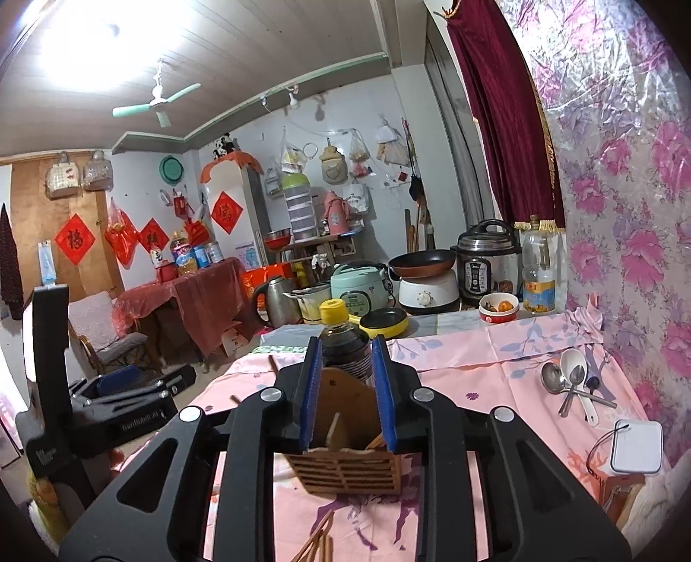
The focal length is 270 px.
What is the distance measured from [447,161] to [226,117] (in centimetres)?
222.9

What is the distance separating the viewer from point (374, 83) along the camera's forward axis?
2096mm

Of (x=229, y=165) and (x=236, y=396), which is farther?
(x=229, y=165)

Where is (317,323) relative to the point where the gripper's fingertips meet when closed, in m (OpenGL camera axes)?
(-0.109, -0.141, -0.857)

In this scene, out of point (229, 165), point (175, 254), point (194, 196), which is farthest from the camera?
point (194, 196)

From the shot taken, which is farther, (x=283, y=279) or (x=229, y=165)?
(x=229, y=165)

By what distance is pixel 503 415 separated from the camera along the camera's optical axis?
6.5 cm

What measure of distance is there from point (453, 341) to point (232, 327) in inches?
77.18

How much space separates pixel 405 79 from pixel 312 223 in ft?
5.27

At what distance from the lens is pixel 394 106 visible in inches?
83.32

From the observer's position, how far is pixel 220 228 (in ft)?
8.29

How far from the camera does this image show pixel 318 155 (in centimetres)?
244.8

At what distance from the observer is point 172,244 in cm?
170.0

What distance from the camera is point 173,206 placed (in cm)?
256.0

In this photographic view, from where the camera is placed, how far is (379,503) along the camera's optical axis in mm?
261

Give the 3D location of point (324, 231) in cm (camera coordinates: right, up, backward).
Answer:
(-18.8, 40.5, -236.4)

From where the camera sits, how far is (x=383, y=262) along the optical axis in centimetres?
258.5

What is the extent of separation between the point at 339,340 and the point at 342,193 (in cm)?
225.9

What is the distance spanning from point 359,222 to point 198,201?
2033 millimetres

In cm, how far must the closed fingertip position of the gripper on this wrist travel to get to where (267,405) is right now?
6.0

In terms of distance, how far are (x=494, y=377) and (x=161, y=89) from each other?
2.01 meters

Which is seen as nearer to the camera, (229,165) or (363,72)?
(363,72)

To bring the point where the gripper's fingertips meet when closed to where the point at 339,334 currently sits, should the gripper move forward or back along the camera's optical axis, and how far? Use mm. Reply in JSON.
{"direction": "forward", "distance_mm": 200}

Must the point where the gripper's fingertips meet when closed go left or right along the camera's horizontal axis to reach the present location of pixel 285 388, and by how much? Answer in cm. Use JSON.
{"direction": "left", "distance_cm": 2.3}

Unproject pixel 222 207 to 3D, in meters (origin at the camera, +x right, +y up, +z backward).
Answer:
(-1.263, 0.705, -2.453)

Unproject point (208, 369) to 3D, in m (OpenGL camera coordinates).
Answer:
(-1.097, -0.749, -1.830)

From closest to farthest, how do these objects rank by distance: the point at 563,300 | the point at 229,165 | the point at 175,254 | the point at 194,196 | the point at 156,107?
1. the point at 563,300
2. the point at 156,107
3. the point at 175,254
4. the point at 229,165
5. the point at 194,196
